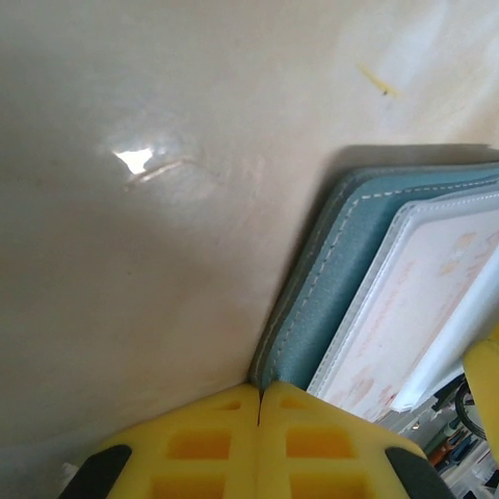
The small teal folding wallet located at column 363, row 203: left or right of the hand?
=> right
how far away is the small teal folding wallet located at column 363, row 203 from the camera in this shot
Give it in centimeters.
=> 6.2
